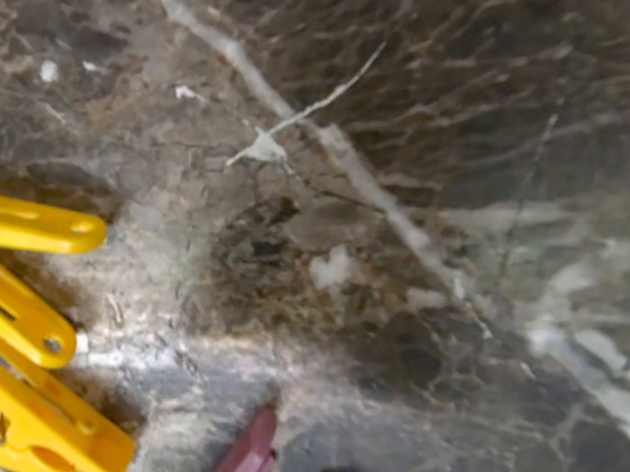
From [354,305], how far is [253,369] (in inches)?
1.03

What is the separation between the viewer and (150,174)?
0.352 feet

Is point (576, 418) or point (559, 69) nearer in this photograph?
point (559, 69)

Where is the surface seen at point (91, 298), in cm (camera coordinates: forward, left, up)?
(11.8, 5.1, -1.3)

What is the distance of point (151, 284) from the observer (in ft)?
0.379

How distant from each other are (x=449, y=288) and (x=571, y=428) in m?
0.035

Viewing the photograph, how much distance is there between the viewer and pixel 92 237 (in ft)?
0.340

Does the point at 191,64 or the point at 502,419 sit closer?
the point at 191,64

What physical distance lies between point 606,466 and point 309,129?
8.4cm

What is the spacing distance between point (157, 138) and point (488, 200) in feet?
0.206

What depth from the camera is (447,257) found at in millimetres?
110

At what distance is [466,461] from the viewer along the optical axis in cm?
12.5

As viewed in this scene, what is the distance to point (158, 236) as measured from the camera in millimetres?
112

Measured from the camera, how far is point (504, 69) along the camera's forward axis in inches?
3.87

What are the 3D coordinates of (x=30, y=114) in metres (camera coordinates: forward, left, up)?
(0.104, 0.060, 0.024)

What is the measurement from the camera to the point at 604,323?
0.370 feet

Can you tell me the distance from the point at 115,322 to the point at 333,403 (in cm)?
5.1

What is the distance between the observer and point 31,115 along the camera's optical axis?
0.104m

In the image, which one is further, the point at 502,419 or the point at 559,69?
the point at 502,419

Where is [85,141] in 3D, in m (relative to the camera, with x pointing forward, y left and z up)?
(0.106, 0.048, 0.018)
